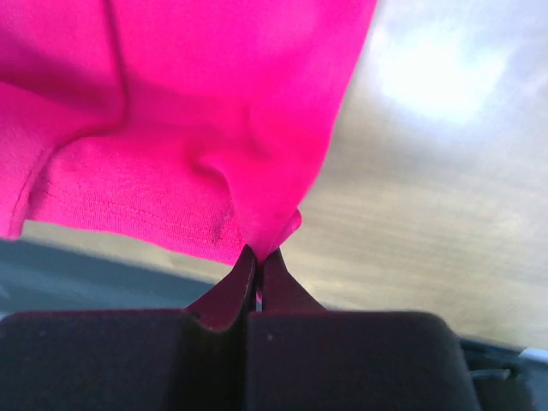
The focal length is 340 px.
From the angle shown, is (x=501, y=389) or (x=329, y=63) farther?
(x=501, y=389)

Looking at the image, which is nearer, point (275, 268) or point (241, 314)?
point (241, 314)

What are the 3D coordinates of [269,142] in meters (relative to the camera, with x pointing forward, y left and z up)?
(0.155, 0.003, 0.030)

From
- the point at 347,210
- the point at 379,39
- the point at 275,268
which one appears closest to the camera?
the point at 275,268

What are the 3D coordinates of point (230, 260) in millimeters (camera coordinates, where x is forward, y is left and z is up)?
(154, 20, -24)

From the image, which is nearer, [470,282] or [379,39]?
[379,39]

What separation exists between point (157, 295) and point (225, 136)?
0.560 feet

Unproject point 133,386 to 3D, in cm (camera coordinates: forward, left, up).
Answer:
(3.0, 1.3, -1.6)

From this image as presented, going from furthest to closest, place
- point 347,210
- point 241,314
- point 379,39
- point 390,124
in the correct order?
1. point 347,210
2. point 390,124
3. point 379,39
4. point 241,314

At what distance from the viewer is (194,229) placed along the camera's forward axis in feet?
0.485

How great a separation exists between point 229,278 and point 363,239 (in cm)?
12.3

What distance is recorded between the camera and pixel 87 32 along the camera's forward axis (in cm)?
13.6

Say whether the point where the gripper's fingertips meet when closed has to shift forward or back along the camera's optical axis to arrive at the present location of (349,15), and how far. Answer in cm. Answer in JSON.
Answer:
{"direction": "back", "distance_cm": 2.6}

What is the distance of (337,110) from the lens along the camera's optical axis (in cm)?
14.8

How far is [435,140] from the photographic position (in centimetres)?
15.9

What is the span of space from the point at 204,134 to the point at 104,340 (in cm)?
13.7

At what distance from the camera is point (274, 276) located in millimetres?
105

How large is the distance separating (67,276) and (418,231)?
0.265 metres

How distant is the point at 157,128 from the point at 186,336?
14.0 centimetres

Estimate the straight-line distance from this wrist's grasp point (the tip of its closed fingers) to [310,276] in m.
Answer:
0.096

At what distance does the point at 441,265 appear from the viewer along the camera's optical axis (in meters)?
0.214

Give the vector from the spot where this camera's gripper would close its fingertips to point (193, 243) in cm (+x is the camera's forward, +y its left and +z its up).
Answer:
(0.3, 3.1, 0.3)

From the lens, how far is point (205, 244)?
15.1cm

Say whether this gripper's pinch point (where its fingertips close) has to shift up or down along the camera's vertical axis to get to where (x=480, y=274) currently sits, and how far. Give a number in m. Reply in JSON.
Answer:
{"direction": "down", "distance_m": 0.024}

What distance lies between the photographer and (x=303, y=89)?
0.459ft

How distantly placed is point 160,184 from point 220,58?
2.32 inches

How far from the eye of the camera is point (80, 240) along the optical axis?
23.8 cm
